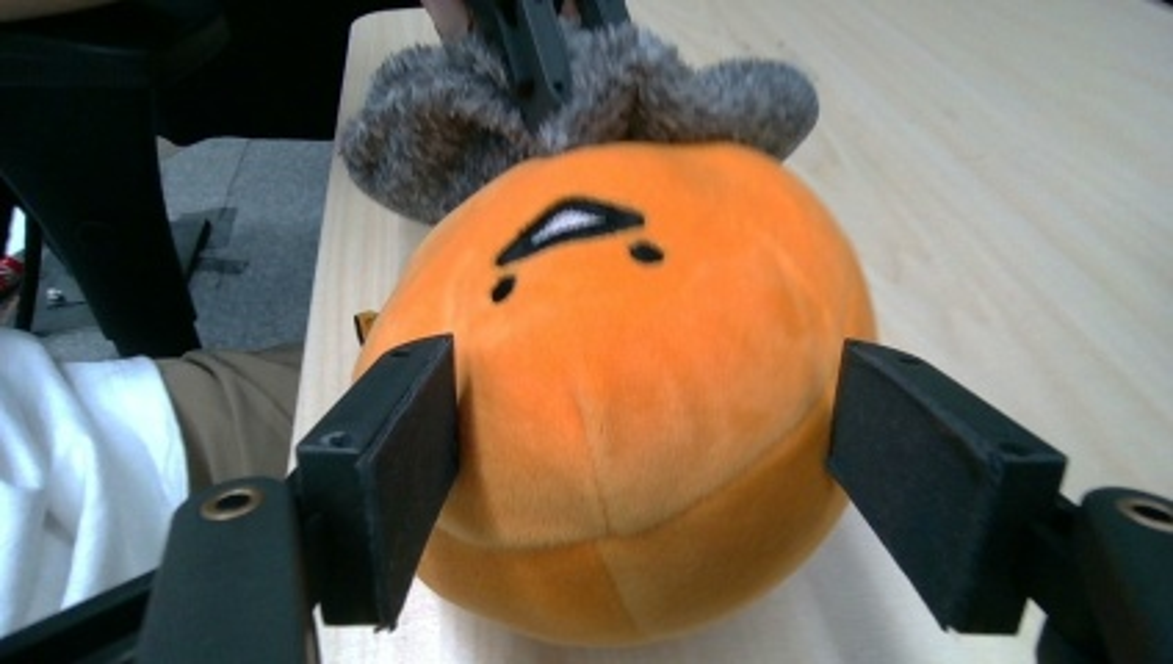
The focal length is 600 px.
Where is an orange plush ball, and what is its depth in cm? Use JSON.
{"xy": [637, 280], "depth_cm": 11.2}
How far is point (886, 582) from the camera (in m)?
0.166
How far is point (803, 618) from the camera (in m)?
0.159
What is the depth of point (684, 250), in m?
0.119
